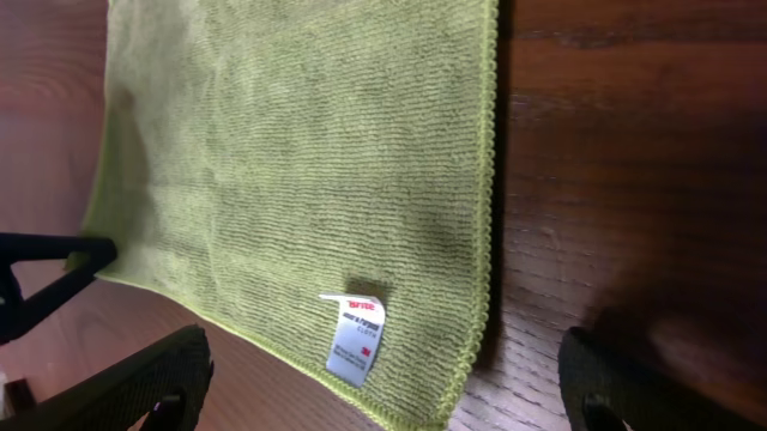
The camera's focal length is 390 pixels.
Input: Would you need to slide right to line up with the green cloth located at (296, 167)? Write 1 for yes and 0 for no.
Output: 0
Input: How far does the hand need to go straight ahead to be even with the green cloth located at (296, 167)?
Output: roughly 8.3 cm
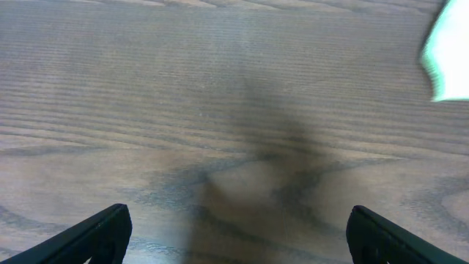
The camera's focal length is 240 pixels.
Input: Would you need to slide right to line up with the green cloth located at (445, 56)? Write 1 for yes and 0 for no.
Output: 1
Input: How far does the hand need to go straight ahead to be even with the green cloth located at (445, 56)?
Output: roughly 18.4 cm
